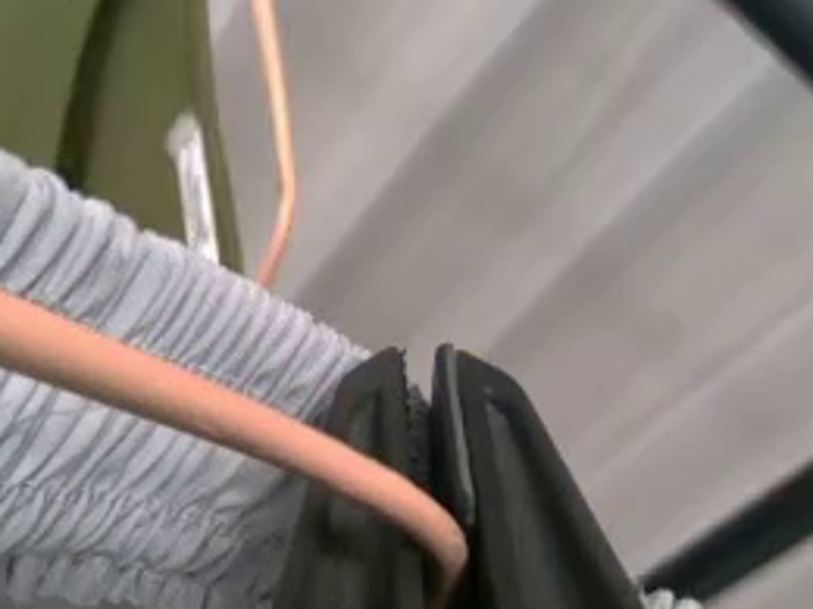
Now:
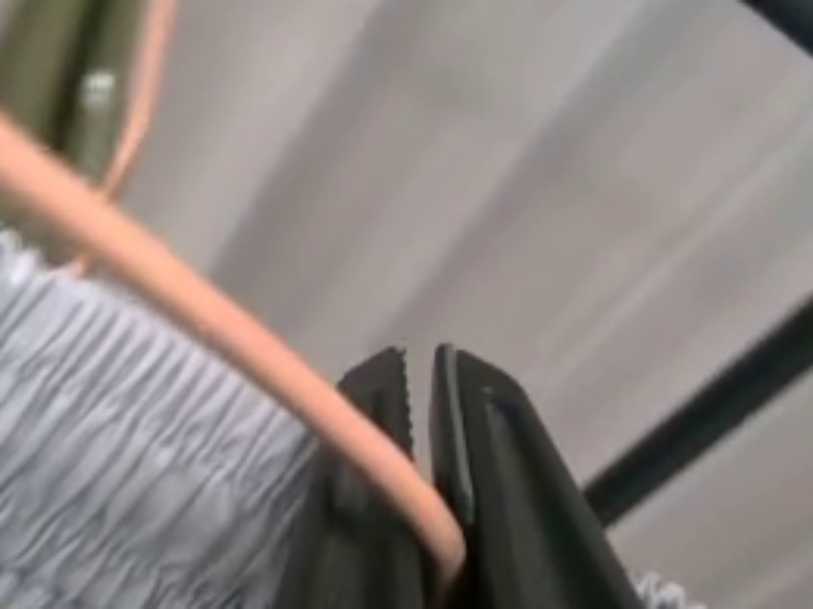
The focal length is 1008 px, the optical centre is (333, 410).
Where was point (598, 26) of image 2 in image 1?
[654, 151]
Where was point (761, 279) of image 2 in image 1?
[802, 423]
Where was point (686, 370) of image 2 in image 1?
[717, 509]
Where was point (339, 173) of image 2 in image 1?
[379, 271]
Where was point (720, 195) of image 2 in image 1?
[766, 332]
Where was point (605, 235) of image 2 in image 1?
[644, 362]
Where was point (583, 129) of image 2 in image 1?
[630, 252]
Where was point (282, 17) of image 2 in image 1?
[340, 111]
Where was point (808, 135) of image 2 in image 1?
out of view
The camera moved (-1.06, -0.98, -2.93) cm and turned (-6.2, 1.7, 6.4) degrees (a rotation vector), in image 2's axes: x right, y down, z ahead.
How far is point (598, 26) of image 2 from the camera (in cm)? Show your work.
Same point in image 1: (654, 151)
Lens distortion: small
Without the rotation = (654, 151) rotated by (6.2, -1.7, -6.4) degrees = (595, 0)
Parallax in y = 0 - 26 = -26 px
Pixels from centre = 0 - 410 = -410 px
Depth = (focal length · move down - pixels from centre · move ahead) / parallax = (1008 · (-0.98) - (-410) · (-2.93)) / (-26) = (-987.84 - 1201.3) / (-26) = -2189.14 / (-26) = 84.2 cm
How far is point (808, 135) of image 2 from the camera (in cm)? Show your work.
Same point in image 1: out of view, so can't triangulate
Depth by eye ≈ 88.3 cm
